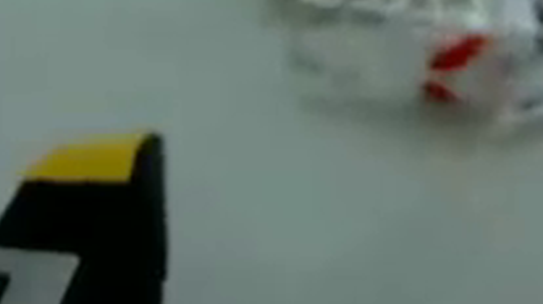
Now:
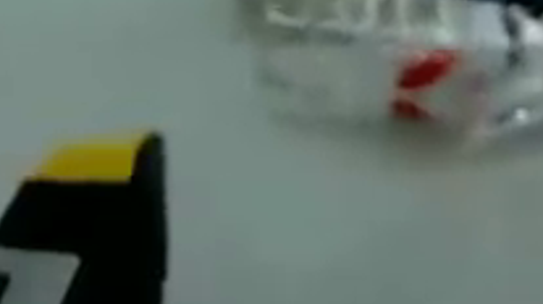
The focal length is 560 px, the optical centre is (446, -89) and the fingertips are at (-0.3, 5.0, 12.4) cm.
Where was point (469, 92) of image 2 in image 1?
[498, 76]
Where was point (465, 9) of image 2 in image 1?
out of view
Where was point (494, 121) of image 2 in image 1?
[521, 107]
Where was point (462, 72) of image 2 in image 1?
[493, 55]
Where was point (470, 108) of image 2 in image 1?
[498, 93]
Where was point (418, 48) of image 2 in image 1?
[450, 32]
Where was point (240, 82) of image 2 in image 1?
[268, 66]
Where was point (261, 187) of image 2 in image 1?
[285, 170]
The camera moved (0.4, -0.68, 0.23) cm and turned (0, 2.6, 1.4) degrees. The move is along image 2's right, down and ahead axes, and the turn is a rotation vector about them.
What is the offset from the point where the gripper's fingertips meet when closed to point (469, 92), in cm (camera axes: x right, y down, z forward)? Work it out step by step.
Match in image 1: (498, 76)
Lens distortion: too large to triangulate
Depth ≈ 24.1 cm
Right of the camera ≈ 1.0 cm
Down from the camera ≈ 8.1 cm
From the fingertips = (right, down, depth) - fingertips = (1.0, 8.1, 24.1) - (-0.3, 5.0, 12.4) = (1.3, 3.1, 11.7) cm
Between the fingers? no
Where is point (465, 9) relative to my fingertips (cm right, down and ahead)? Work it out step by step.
Match in image 1: out of view, so can't triangulate
Depth ≈ 26.0 cm
Right of the camera = (x - centre x) · depth / focal length = (465 - 446) · 26.0 / 560 = 0.9 cm
Down from the camera = (y - centre y) · depth / focal length = (9 - (-89)) · 26.0 / 560 = 4.5 cm
From the fingertips = (right, down, depth) - fingertips = (0.9, 4.5, 26.0) - (-0.3, 5.0, 12.4) = (1.2, -0.5, 13.6) cm
Between the fingers? no
